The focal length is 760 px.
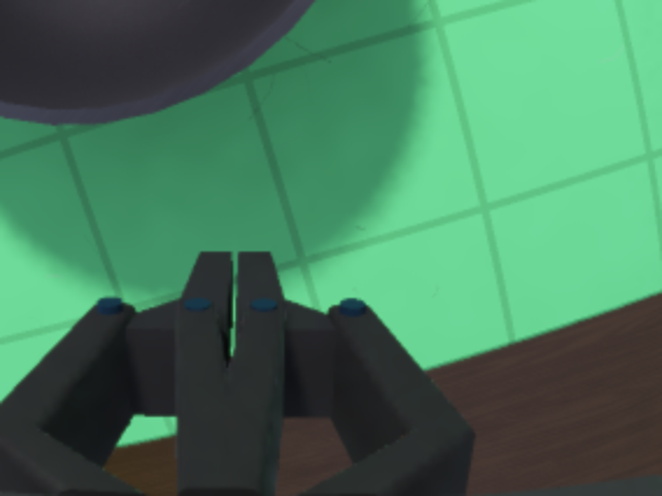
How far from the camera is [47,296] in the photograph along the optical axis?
198mm

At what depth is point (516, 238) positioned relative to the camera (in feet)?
0.665

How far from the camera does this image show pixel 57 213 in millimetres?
192

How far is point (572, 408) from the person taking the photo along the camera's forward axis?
3.846ft

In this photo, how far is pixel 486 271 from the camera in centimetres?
20.5

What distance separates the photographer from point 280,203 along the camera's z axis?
0.195m
